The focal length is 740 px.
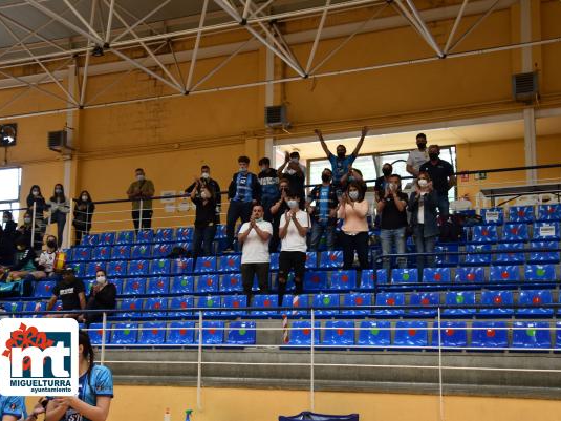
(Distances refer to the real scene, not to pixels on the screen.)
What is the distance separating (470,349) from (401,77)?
8.70 metres

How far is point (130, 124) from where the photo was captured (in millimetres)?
17786

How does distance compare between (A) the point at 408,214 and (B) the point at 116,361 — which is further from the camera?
(A) the point at 408,214

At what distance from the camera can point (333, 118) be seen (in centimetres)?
1562

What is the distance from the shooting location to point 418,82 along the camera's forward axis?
14898 millimetres

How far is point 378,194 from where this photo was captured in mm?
11116

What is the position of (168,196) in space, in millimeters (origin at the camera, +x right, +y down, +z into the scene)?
(-2054, -250, 13554)

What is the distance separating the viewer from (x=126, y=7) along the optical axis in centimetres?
1644

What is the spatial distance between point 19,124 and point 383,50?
967 centimetres

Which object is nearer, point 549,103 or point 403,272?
point 403,272

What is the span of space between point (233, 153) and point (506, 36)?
627 cm

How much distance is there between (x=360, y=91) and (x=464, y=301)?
7725 mm

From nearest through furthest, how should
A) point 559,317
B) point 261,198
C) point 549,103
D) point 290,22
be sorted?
point 559,317 → point 261,198 → point 549,103 → point 290,22

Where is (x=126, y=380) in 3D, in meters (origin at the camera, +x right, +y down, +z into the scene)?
(-1.84, 2.02, 8.82)

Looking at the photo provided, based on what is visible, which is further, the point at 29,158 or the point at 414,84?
the point at 29,158

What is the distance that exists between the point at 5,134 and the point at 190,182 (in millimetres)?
5617

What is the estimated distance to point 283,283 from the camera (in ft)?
31.0

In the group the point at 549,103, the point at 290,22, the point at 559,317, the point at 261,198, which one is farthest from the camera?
the point at 290,22

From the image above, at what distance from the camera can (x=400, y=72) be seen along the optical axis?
49.5ft

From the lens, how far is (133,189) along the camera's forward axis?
588 inches

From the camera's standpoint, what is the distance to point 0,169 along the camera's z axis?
19178mm

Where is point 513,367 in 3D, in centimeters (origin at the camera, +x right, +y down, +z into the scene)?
(228, 154, 718)

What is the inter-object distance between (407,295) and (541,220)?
3.21 metres
